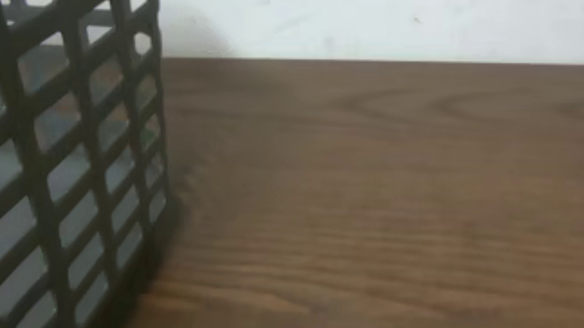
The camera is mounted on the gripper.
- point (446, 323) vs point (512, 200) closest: point (446, 323)
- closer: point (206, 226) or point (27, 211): point (27, 211)
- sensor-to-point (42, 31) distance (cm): 20.7
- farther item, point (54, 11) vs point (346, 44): point (346, 44)
